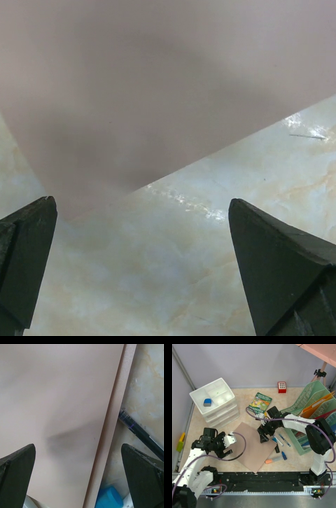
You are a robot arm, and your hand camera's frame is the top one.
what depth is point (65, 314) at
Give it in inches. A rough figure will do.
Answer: 10
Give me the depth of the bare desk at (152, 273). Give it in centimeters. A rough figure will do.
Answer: 22
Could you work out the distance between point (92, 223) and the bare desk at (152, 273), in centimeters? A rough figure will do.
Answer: 6
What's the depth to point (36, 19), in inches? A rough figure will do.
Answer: 7
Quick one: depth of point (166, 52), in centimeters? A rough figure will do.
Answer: 18
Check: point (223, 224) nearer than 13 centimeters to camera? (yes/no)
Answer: No.
